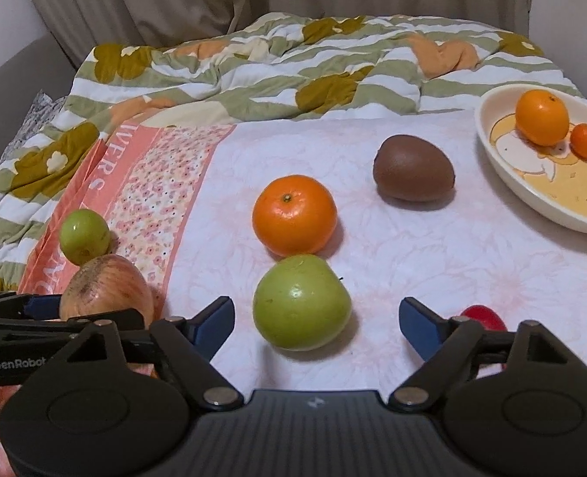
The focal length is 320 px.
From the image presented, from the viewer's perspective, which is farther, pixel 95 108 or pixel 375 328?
pixel 95 108

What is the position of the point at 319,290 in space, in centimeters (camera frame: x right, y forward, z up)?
(1.3, 16.5, -2.7)

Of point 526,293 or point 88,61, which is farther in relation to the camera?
point 88,61

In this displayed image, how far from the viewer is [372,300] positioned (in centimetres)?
20.3

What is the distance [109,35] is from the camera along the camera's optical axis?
1.113 meters

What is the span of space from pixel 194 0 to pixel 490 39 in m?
1.119

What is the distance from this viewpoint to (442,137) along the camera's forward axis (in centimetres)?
27.9

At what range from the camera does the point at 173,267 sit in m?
0.253

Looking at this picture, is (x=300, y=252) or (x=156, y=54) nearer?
(x=300, y=252)

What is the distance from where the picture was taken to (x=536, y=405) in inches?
1.70

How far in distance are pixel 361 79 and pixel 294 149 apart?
20.21 inches

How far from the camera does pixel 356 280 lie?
0.214m

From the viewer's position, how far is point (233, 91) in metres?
0.781

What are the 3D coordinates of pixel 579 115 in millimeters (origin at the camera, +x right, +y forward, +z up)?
(317, 234, 135)

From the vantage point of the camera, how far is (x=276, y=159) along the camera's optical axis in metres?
0.304

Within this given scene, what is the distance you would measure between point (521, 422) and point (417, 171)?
0.203 m

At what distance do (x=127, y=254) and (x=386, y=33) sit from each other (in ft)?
3.240

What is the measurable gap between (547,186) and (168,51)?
111.6cm

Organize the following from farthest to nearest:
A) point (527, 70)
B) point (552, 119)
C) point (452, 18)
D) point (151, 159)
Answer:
point (452, 18)
point (527, 70)
point (151, 159)
point (552, 119)

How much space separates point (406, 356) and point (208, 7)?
4.624 feet

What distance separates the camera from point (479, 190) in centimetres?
23.5

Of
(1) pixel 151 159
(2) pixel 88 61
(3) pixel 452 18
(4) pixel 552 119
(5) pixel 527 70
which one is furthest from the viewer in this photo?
(3) pixel 452 18

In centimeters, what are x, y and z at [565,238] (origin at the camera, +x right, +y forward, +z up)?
(21.2, 18.9, -0.3)
